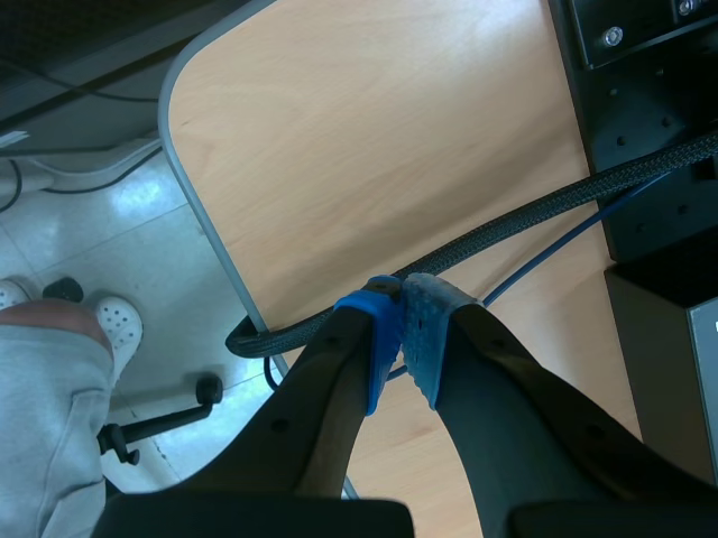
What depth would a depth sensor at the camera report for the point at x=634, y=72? 0.261 m
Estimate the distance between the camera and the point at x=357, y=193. 0.280 m
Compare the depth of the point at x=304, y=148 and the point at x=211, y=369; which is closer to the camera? the point at x=304, y=148
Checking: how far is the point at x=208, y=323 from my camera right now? 1.076 m
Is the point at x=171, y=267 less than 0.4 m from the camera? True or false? false
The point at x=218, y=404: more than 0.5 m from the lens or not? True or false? true
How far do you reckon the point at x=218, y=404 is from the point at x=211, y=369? 0.101 m
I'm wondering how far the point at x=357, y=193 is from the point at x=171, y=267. 0.871 m
